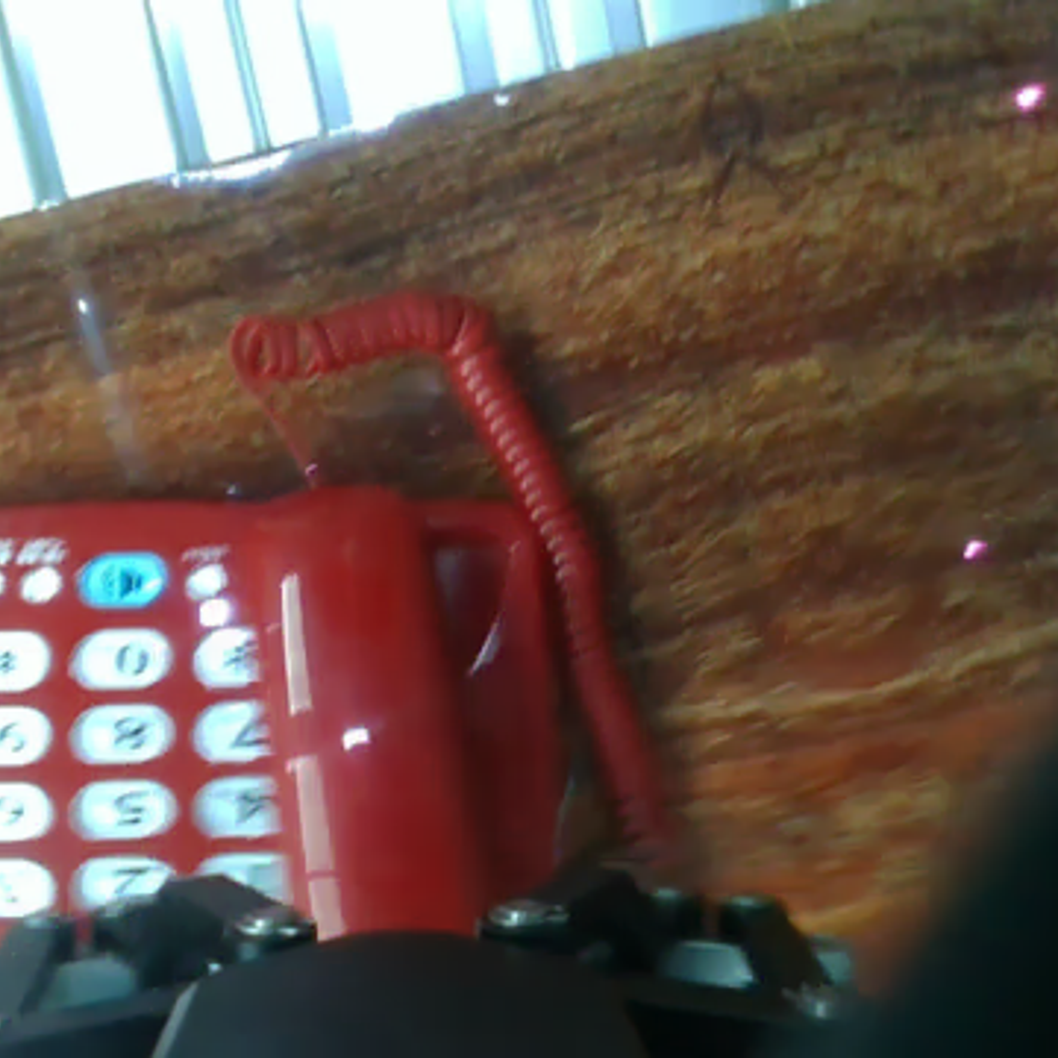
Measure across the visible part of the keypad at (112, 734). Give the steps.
Actual span ~ 2.5 cm
Endpoints: (72, 734), (171, 734)
Span in the image = 171 - 72 = 99 px
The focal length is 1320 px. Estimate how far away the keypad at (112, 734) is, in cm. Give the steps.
Distance = focal length * actual span / span in the image = 1320 * 2.5 / 99 = 33.3 cm
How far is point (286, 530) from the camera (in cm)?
33.0
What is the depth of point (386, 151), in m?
0.352
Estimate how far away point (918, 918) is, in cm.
36.1
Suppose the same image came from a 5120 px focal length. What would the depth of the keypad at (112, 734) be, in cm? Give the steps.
Distance = focal length * actual span / span in the image = 5120 * 2.5 / 99 = 129.3 cm
